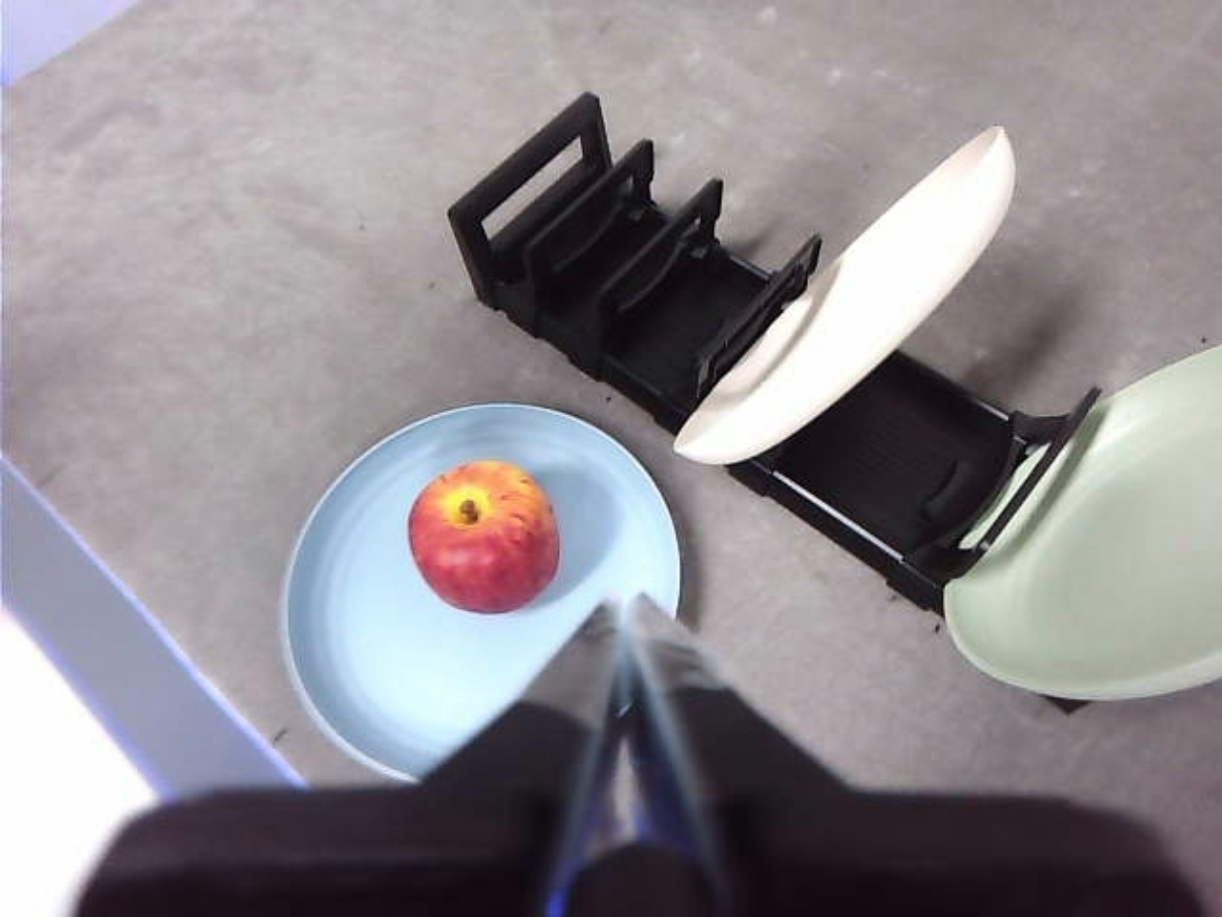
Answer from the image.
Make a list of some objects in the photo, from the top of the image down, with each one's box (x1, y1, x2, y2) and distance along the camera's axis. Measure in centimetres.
1. black dish rack: [449, 94, 1098, 613], 51.1 cm
2. white plate: [674, 128, 1014, 464], 30.6 cm
3. light green plate: [945, 348, 1222, 699], 36.6 cm
4. light blue plate: [284, 405, 680, 779], 43.0 cm
5. red apple: [407, 460, 559, 613], 38.6 cm

